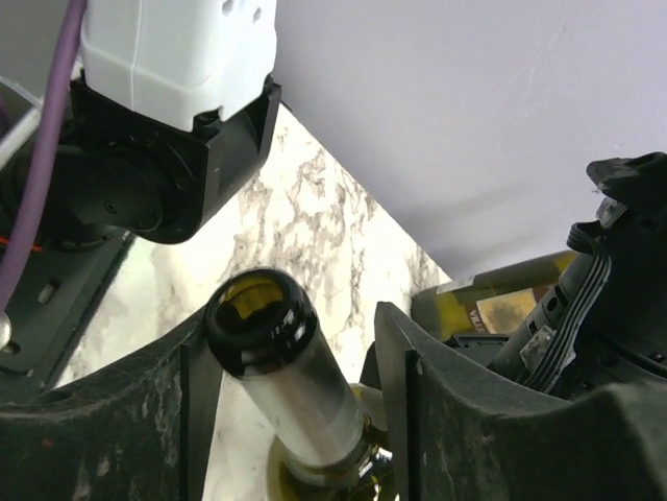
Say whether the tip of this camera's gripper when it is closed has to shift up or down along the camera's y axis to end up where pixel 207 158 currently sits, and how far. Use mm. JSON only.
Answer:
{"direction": "up", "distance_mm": 55}

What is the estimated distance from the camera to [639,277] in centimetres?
15.7

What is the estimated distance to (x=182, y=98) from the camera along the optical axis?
15.8cm

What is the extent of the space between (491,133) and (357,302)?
244 mm

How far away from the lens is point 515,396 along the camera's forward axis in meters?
0.072

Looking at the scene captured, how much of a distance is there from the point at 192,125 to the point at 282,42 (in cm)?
34.7

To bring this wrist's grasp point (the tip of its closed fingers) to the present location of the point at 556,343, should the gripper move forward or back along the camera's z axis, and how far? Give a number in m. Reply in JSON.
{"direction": "forward", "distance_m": 0.022}

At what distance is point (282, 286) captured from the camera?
11.8 cm

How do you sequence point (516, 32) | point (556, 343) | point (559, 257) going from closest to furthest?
1. point (556, 343)
2. point (516, 32)
3. point (559, 257)

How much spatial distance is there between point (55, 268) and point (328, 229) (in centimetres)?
27.3

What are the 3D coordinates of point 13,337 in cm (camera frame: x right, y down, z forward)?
(-16.7, 4.5, 22.7)

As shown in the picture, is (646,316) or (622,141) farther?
(622,141)

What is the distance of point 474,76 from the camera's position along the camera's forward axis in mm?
466

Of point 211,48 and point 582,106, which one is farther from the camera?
point 582,106

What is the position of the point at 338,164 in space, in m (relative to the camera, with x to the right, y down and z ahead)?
(0.005, -0.100, 0.527)

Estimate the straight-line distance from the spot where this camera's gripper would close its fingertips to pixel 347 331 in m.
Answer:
0.307

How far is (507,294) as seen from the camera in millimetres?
476

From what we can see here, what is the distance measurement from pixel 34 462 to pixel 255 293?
0.075 m

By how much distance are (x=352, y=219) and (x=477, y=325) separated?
0.180 metres

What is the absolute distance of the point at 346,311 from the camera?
0.456m

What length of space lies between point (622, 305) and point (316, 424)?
4.51 inches

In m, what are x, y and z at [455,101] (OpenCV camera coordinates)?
(0.132, -0.160, 0.492)

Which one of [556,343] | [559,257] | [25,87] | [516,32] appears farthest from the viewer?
[559,257]

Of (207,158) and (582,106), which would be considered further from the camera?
(582,106)

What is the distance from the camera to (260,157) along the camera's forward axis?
0.227m

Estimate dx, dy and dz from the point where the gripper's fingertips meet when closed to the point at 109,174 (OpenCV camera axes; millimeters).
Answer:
(-82, -51, 35)

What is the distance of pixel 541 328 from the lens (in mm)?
181
